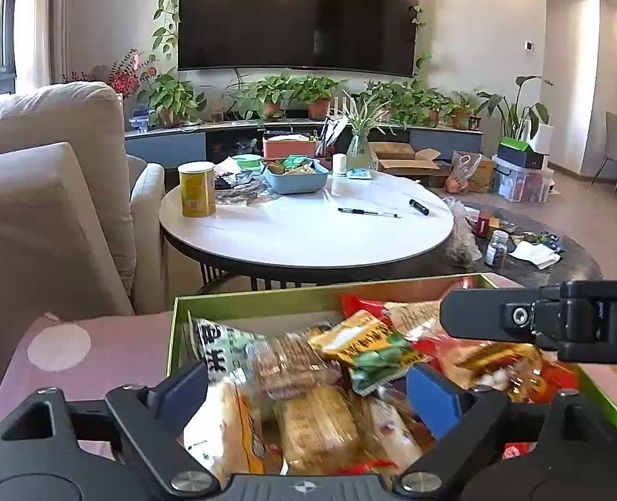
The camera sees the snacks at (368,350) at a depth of 25 cm.
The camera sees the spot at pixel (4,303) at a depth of 42 cm.
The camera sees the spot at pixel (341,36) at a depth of 228 cm.
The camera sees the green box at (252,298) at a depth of 30 cm.
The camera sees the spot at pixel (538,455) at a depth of 6 cm.
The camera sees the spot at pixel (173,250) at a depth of 101 cm.
